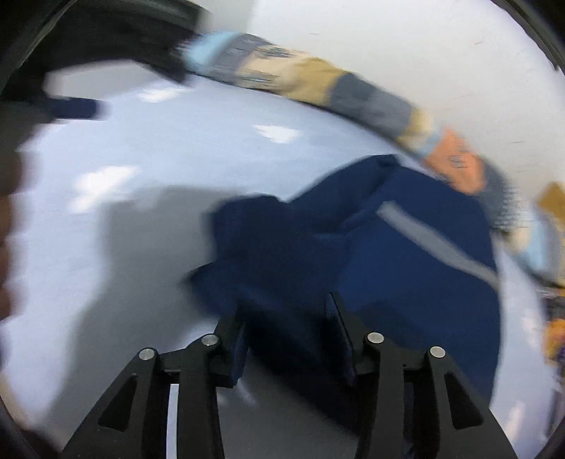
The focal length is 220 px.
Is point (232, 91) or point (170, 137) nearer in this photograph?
point (170, 137)

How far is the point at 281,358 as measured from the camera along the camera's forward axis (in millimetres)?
110

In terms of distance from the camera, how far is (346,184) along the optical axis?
0.211 m

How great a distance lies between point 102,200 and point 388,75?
3.544 ft

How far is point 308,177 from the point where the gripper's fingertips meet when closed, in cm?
17.6

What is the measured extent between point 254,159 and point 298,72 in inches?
15.76

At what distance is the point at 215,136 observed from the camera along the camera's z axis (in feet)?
0.888

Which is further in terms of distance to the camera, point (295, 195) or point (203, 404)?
point (295, 195)

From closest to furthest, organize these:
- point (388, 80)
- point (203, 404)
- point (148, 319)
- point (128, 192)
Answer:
point (203, 404), point (148, 319), point (128, 192), point (388, 80)

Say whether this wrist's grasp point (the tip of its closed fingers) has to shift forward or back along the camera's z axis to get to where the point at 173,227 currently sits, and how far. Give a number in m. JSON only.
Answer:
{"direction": "forward", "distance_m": 0.031}

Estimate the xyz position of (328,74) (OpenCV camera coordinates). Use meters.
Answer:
(0.110, -0.438, 0.431)

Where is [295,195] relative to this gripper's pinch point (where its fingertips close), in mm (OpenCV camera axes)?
(9, -86, 92)

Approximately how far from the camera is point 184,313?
123mm

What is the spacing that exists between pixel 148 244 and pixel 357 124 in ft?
1.824

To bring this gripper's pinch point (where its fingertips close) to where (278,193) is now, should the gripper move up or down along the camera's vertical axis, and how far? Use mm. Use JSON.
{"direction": "up", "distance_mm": 88}

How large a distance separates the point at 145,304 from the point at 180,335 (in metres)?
0.032

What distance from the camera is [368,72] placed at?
700mm

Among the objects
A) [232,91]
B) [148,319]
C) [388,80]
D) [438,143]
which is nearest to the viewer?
[148,319]

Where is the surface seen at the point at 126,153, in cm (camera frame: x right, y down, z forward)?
(-20.3, -11.3, 20.2)

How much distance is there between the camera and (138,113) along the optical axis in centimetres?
28.5

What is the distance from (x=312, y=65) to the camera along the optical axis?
438 mm

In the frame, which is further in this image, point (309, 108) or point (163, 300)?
point (309, 108)

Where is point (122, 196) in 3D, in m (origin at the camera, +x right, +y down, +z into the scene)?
(-0.159, -0.045, 0.162)

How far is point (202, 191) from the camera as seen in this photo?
19.4 centimetres

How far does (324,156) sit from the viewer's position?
309mm

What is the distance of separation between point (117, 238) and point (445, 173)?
63.7 cm

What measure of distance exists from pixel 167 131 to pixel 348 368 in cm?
34.5
